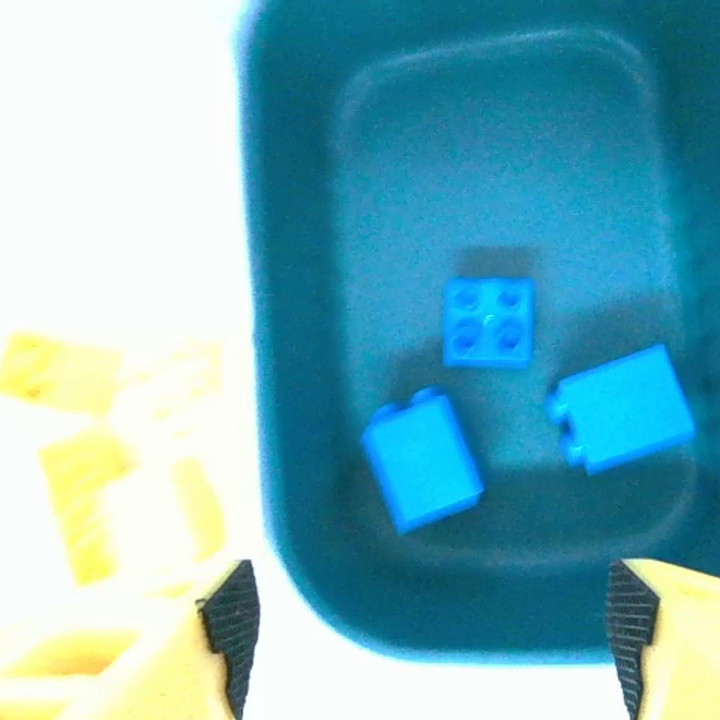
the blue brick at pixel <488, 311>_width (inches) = 1.4
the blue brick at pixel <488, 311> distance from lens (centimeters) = 22.7
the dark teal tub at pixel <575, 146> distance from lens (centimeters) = 24.4
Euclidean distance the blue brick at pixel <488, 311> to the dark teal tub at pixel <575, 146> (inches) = 3.2
